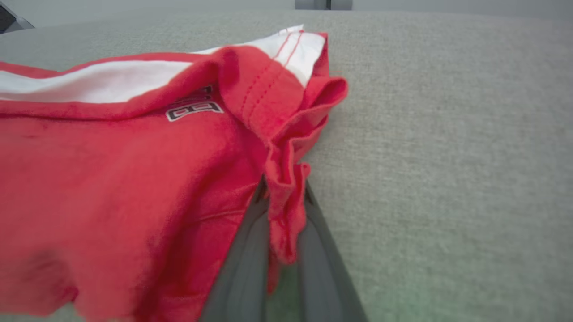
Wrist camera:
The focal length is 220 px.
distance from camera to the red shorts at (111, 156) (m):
0.097
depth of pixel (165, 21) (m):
0.204
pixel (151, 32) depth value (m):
0.192
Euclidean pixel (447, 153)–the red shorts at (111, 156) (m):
0.150
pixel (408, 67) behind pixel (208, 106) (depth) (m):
0.021
